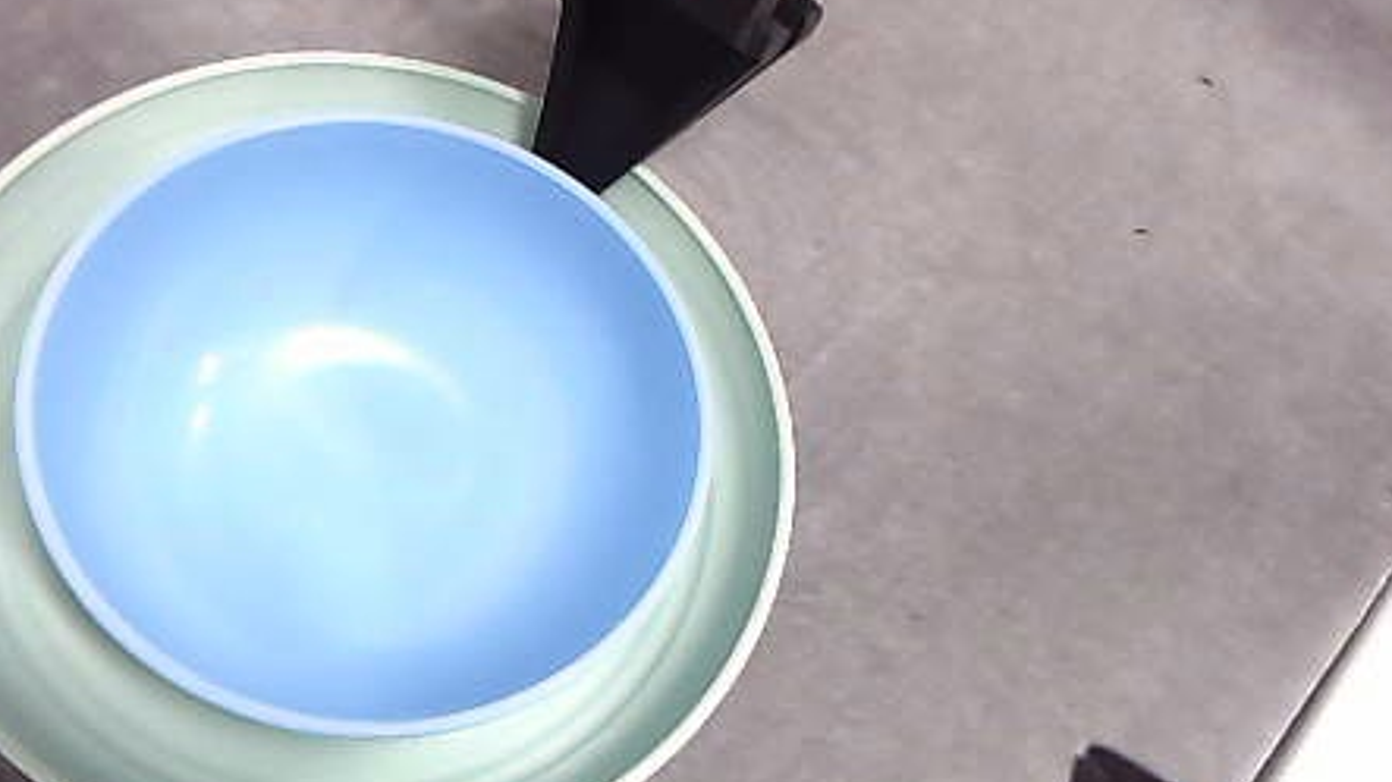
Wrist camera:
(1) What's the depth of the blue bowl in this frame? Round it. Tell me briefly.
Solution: That's 33 cm.
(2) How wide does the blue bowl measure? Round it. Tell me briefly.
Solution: About 14 cm across.
